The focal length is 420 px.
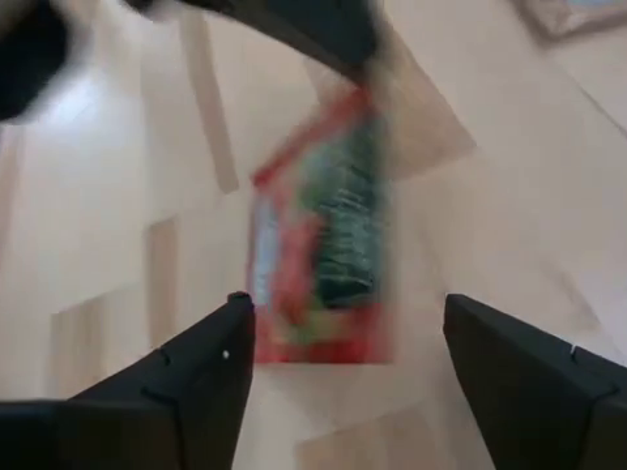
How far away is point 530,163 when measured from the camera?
0.148m

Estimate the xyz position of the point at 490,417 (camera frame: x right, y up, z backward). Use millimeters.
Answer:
(36, -37, -85)

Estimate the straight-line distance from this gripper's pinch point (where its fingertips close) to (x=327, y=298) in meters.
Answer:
0.008

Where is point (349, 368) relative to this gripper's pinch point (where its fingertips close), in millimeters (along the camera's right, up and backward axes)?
(0, -21, -18)

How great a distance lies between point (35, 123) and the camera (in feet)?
0.849

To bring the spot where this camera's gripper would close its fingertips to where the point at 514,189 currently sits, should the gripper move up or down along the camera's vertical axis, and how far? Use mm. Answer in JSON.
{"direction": "up", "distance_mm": 34}

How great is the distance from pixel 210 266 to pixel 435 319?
84 mm

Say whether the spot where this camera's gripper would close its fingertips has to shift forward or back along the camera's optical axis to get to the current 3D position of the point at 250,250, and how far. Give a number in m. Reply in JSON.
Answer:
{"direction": "forward", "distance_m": 0.052}

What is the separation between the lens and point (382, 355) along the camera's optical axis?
12.6cm

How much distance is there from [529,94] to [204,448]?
16.6 cm

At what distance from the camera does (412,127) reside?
0.172 m

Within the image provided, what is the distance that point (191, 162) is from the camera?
198 millimetres

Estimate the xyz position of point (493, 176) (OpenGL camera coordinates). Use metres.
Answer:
(0.063, 0.020, -0.149)

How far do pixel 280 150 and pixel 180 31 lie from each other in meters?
0.144

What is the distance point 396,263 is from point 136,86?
196 millimetres

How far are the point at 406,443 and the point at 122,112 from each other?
8.68 inches

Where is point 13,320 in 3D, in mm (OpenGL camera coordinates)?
(-125, -36, -175)

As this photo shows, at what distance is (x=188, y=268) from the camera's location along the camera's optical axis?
0.165m

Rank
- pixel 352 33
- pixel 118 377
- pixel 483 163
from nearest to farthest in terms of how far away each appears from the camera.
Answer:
1. pixel 118 377
2. pixel 352 33
3. pixel 483 163

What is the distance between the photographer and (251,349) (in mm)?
100

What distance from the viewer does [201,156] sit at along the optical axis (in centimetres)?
19.9

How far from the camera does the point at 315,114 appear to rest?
0.631 feet

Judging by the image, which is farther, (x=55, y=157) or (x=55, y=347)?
(x=55, y=157)

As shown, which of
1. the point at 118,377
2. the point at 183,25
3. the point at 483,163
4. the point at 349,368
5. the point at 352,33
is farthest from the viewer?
the point at 183,25

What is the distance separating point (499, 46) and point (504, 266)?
0.355 ft

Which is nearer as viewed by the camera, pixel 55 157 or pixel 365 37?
pixel 365 37
